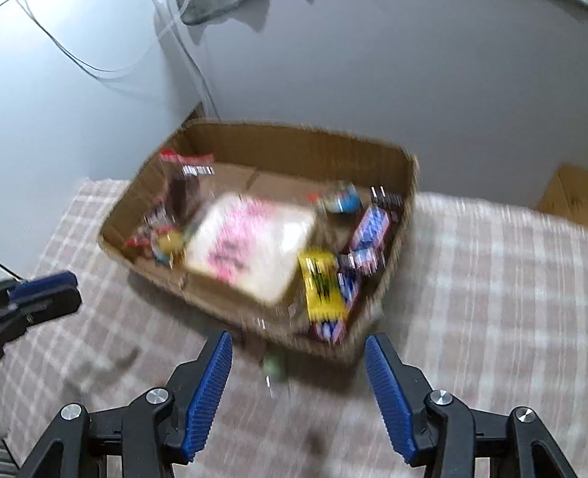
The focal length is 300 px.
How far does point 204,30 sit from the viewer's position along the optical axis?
22.24 inches

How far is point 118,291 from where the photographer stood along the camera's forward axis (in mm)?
289

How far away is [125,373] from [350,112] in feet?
2.23

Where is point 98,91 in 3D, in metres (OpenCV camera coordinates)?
(-0.376, -0.293, 0.450)

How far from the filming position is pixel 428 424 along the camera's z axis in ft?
0.21

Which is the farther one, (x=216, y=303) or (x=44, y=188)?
(x=44, y=188)

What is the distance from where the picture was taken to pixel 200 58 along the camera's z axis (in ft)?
2.09

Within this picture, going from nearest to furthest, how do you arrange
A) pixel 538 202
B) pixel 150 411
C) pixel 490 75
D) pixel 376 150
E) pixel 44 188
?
pixel 150 411, pixel 376 150, pixel 44 188, pixel 490 75, pixel 538 202

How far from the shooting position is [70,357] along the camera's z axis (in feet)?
0.83

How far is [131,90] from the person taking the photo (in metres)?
0.53

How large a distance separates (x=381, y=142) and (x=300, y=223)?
0.09 m

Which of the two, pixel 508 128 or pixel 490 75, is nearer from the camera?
pixel 490 75

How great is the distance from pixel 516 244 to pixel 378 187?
5.45 inches

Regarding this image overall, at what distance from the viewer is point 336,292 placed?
202mm

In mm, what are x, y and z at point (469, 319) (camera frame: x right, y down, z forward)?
(134, 59, 198)

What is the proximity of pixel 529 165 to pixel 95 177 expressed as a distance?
984mm

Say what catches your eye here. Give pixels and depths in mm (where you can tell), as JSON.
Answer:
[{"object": "checked tablecloth", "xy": [517, 343], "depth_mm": 176}, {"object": "cardboard box", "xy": [265, 324]}, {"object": "yellow sachet", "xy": [322, 287], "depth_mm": 200}]

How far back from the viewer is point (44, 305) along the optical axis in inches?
5.36
